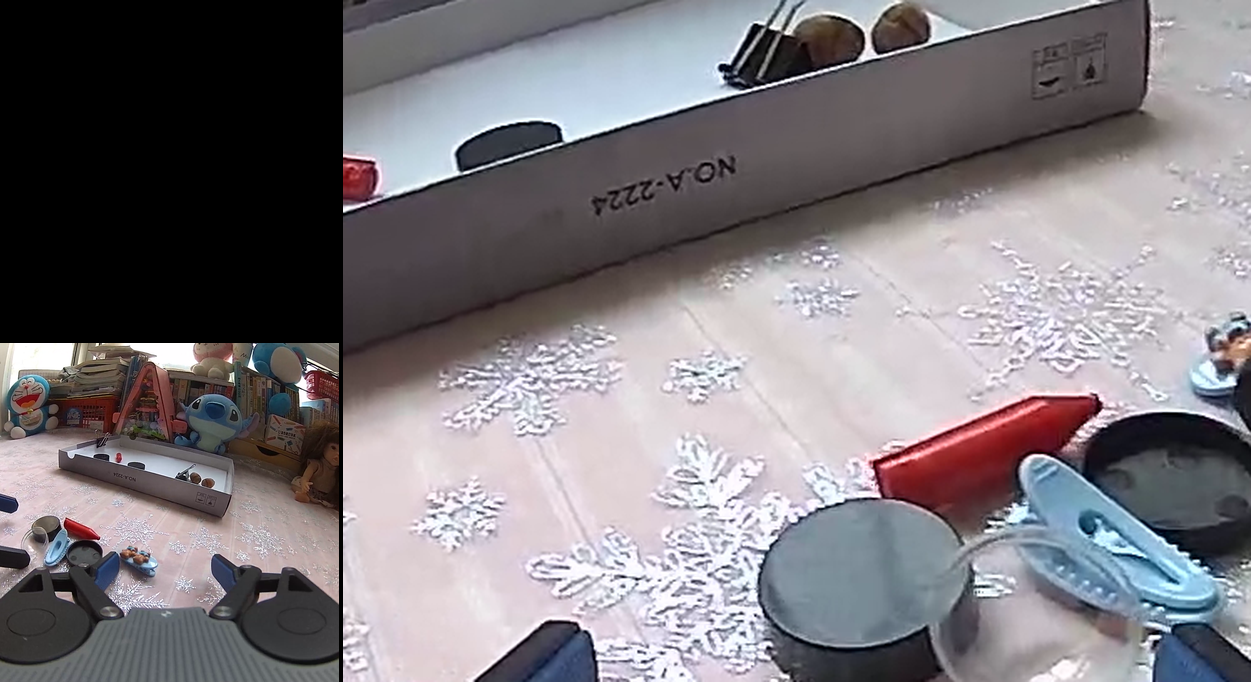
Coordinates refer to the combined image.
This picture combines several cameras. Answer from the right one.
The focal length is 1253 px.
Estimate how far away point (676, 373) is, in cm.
25.7
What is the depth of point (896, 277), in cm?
28.5
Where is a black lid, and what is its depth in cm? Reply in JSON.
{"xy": [1177, 479], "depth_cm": 21.2}
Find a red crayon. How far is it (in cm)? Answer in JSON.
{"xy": [985, 444], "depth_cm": 21.2}
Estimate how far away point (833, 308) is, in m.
0.274
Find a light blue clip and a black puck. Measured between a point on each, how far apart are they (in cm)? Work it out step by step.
Light blue clip: pixel (1109, 561), depth ≈ 18.5 cm
Black puck: pixel (868, 596), depth ≈ 18.3 cm
Gap in the image plane ≈ 3.7 cm
Depth gap = 18.5 − 18.3 = 0.2 cm
Distance = √(gap in the image plane² + depth gap²) = √(3.7² + 0.2²) = 3.7 cm
